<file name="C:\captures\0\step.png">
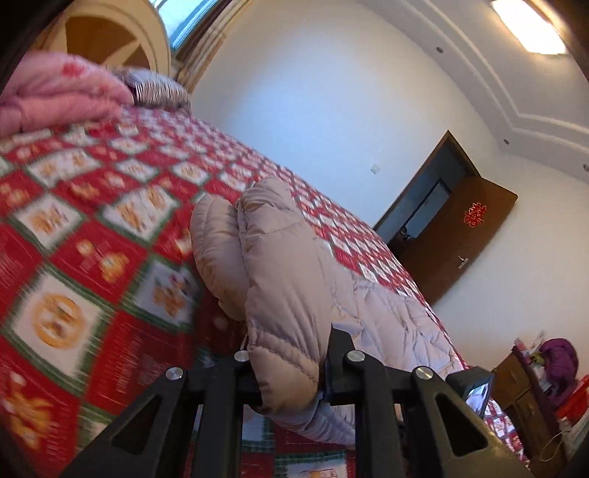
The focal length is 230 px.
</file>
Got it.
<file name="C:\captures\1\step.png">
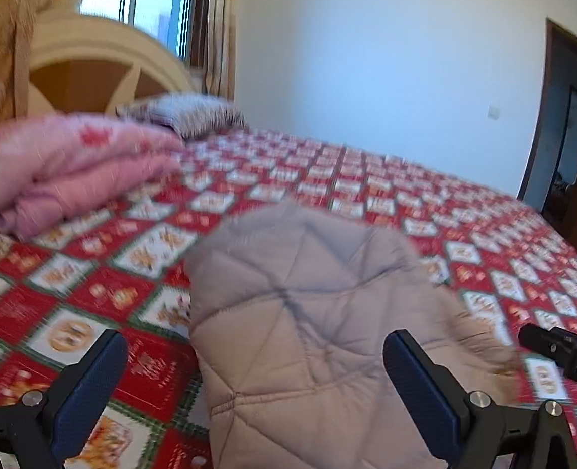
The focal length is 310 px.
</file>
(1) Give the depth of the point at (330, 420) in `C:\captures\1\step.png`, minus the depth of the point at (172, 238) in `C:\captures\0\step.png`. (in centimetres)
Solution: -10.8
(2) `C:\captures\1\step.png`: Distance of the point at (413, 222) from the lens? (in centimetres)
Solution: 72.9
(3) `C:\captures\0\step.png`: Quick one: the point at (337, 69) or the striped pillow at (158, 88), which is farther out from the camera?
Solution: point at (337, 69)
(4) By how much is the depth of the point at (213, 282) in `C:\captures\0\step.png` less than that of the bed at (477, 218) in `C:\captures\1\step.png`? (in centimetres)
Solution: 73.9
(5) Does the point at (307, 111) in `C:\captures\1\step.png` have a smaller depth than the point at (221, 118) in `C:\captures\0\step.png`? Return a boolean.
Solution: False
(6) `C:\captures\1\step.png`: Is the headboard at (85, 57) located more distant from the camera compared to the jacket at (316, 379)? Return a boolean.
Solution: True
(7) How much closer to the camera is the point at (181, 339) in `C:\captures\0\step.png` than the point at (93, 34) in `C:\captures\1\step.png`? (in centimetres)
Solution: 61.9
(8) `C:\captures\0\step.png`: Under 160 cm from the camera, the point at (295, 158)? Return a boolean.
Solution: False
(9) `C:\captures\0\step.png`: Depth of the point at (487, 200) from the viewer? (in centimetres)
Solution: 192.6
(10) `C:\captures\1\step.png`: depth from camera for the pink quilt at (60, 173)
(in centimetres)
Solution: 46.4
